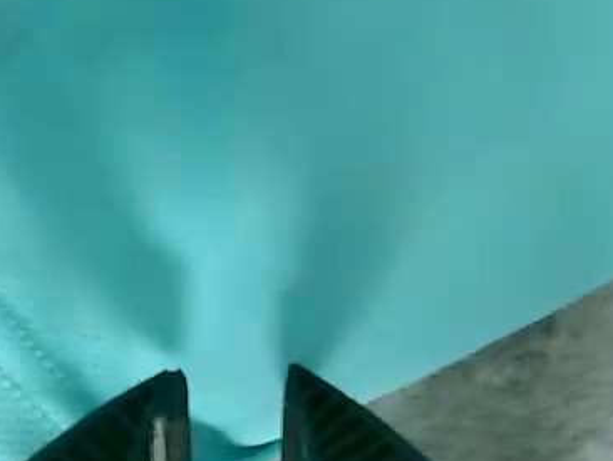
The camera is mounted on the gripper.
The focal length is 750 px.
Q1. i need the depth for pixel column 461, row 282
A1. about 5.8 in

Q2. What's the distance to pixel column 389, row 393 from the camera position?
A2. about 6.2 in

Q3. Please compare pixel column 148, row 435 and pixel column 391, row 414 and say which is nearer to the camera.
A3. pixel column 148, row 435

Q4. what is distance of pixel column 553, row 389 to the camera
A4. about 6.7 in

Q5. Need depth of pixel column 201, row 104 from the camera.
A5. about 4.6 in

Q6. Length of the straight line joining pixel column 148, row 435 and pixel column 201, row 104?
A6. about 2.0 in

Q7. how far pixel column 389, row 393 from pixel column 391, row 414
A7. about 0.4 in

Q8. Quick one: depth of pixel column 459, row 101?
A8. about 5.0 in

